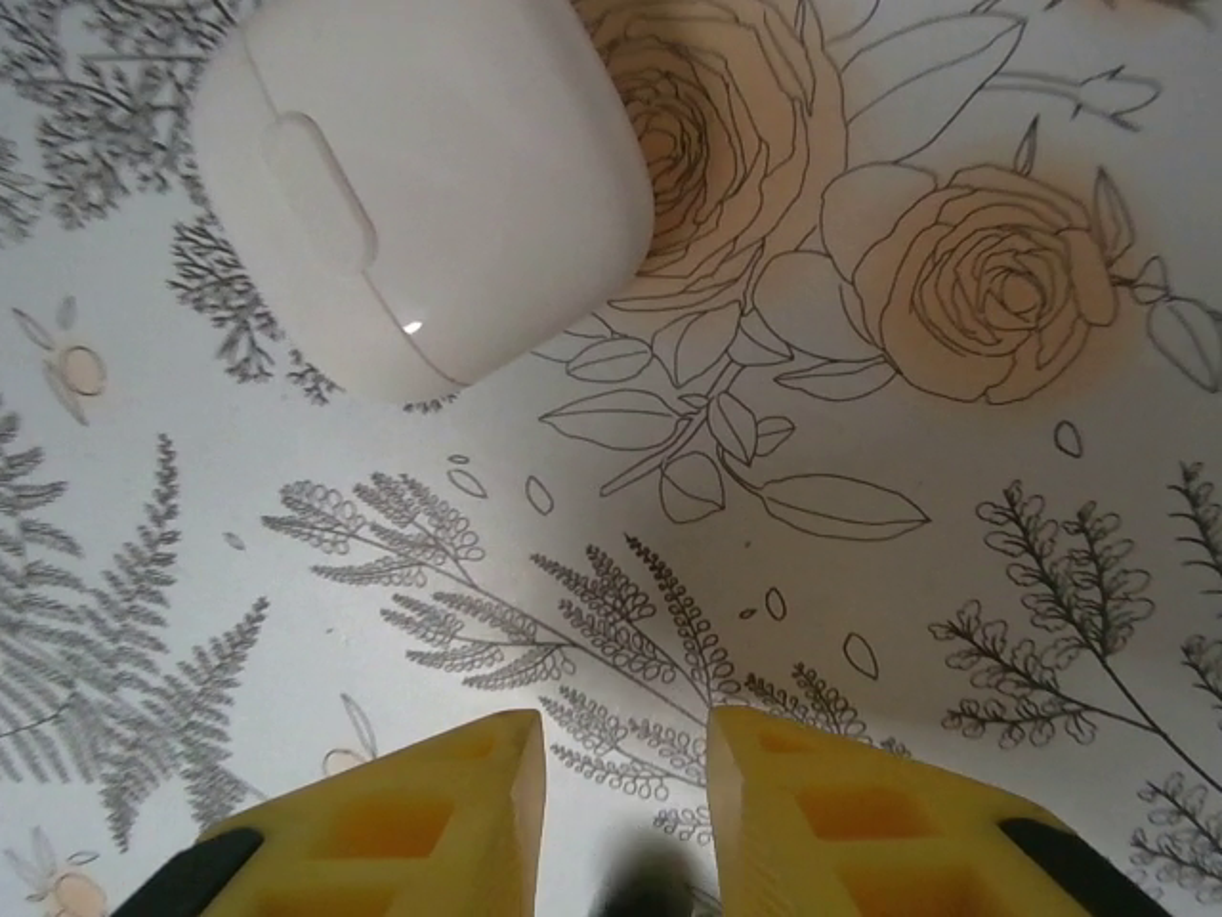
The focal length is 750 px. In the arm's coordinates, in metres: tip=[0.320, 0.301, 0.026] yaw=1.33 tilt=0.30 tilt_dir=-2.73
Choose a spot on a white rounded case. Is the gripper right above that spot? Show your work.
White rounded case: at (430, 182)
Going straight down, the gripper lands at: (641, 691)
Error right in the picture: about -0.017 m
Error up in the picture: about 0.066 m
Picture right, in the arm's axes = (cos(yaw), sin(yaw)) = (cos(1.33), sin(1.33)) = (0.238, 0.971)
Picture up, in the arm's axes = (-sin(yaw), cos(yaw)) = (-0.971, 0.238)
Move = error right * picture right + error up * picture up = -0.017 * (0.238, 0.971) + 0.066 * (-0.971, 0.238) = (-0.068, -0.001) m
Target = tip + move = (0.320, 0.301) + (-0.068, -0.001) = (0.252, 0.300) m
Length of the move = sqrt((-0.068)^2 + (-0.001)^2) = 0.068 m
Lined up (within 0.02 m)? 0.068 >= 0.02, so no
